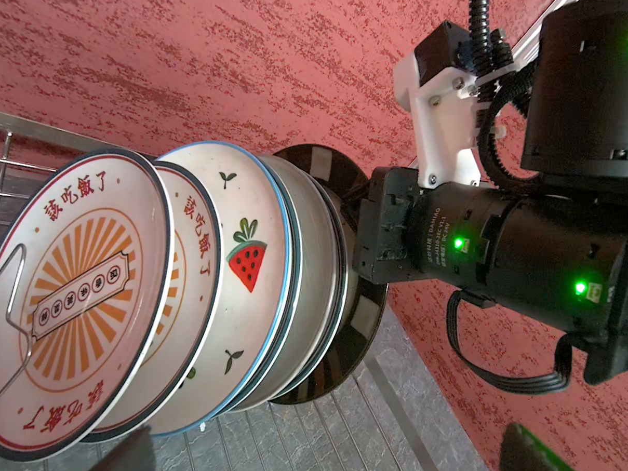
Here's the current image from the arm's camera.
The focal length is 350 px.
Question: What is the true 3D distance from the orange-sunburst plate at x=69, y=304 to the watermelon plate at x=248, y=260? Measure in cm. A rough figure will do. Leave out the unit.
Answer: 12

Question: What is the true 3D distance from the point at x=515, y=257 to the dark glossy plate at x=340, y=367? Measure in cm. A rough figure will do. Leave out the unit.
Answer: 17

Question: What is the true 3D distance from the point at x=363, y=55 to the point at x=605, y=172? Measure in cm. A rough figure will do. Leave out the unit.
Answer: 43

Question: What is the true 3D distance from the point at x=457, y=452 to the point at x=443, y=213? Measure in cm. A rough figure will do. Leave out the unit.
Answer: 49

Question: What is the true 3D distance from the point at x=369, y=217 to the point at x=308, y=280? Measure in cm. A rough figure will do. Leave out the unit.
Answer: 6

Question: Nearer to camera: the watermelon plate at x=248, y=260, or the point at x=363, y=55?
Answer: watermelon plate at x=248, y=260

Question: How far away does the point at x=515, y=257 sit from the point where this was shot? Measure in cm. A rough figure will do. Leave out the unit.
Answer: 15

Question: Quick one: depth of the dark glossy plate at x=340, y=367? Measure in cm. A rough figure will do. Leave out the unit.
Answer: 28

